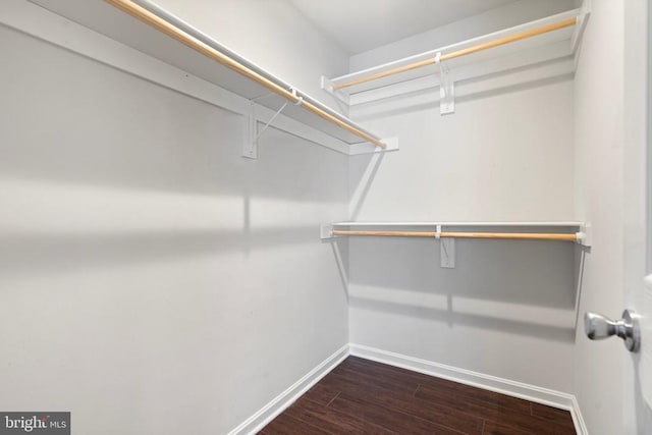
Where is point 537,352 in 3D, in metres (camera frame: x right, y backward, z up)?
(1.28, -1.81, -0.82)

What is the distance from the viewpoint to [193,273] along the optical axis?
1.29 metres

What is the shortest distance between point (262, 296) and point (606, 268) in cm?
151

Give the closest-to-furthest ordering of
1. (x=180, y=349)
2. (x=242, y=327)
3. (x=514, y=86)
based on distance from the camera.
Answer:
(x=180, y=349) < (x=242, y=327) < (x=514, y=86)

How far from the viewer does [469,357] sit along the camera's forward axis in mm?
1993

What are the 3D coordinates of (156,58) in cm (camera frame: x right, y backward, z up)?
(-65, -114, 61)

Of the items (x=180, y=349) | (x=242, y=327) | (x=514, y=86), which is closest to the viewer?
(x=180, y=349)

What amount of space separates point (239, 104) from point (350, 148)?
1.13 metres

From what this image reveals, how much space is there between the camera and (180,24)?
948 millimetres

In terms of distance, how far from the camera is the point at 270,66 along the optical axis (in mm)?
1714

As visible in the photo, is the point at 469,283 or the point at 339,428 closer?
the point at 339,428

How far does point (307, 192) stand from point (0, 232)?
1.41m

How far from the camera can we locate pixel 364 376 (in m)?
2.08

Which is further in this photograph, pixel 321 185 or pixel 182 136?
pixel 321 185

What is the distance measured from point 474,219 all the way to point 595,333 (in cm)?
158

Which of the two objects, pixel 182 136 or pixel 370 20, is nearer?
pixel 182 136

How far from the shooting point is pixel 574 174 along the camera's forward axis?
1701 mm

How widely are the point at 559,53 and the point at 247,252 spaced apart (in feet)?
6.92

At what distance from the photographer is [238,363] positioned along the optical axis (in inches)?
58.9

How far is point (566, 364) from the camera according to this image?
173 centimetres

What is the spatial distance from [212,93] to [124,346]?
1086 millimetres

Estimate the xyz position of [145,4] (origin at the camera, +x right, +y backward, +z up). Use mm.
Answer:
(-507, -833, 597)

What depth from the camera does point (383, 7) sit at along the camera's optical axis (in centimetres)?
189
